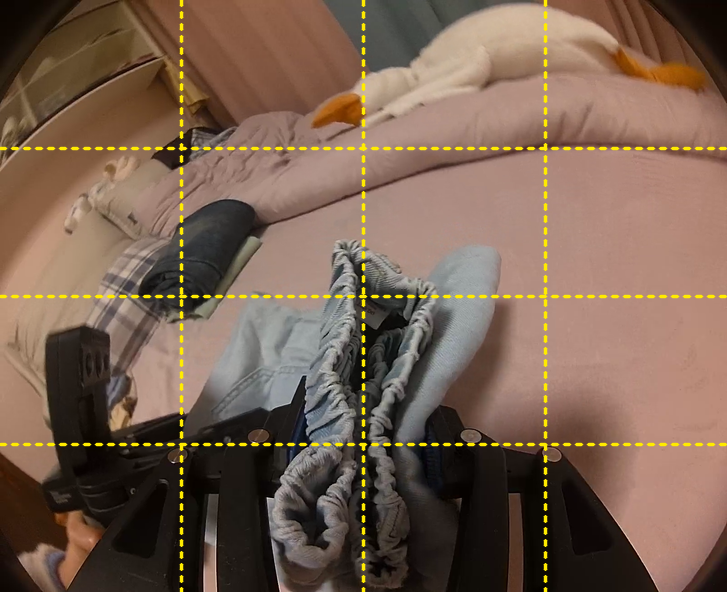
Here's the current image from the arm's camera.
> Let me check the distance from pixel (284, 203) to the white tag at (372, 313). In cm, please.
42.0
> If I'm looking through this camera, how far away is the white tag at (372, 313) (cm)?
10.9
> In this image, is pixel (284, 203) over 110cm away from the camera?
no
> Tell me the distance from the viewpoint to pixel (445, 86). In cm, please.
34.7
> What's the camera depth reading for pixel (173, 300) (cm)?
39.0
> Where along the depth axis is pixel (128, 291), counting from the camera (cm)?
49.6
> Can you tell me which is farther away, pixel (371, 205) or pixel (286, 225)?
pixel (286, 225)
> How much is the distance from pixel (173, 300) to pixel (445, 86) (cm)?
58.4
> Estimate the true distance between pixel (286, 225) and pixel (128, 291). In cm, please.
44.0
